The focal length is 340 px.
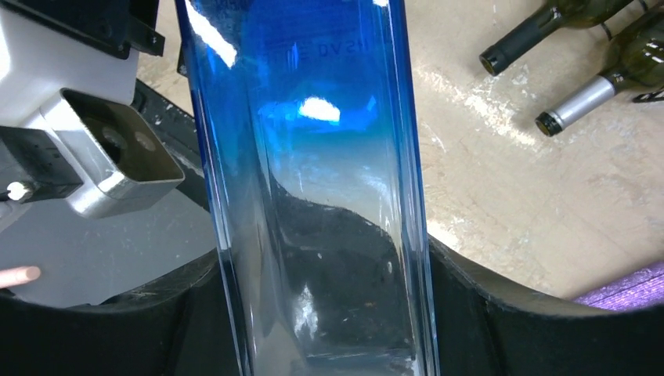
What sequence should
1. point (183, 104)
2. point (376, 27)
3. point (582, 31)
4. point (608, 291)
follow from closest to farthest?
point (376, 27)
point (582, 31)
point (608, 291)
point (183, 104)

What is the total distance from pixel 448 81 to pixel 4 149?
41.9 centimetres

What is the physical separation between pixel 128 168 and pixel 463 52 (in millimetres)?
404

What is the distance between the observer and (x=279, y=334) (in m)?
0.109

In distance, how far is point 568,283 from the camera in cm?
44.4

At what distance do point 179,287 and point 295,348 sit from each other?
0.047 m

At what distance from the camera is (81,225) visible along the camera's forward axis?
58.6 centimetres

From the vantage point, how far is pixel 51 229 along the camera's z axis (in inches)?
23.72

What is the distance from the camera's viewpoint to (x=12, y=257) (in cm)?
63.8

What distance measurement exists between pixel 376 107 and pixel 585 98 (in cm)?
35.3

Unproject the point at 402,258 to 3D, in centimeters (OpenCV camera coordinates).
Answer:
(2.0, 2.0, 10.6)

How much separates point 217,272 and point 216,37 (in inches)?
2.66

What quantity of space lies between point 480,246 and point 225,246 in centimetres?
42.4

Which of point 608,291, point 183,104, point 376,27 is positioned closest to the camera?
point 376,27

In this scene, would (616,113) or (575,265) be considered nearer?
(616,113)

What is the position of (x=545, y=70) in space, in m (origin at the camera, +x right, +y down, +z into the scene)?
(0.244, -0.144, 0.397)

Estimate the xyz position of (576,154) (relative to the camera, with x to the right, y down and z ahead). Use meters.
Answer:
(0.290, -0.046, 0.410)

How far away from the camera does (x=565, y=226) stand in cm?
43.1

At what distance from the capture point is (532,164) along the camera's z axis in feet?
1.386

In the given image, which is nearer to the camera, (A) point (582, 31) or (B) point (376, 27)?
(B) point (376, 27)

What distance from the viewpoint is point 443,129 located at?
436 millimetres

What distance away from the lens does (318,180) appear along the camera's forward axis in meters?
0.105

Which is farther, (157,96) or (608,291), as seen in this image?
(157,96)
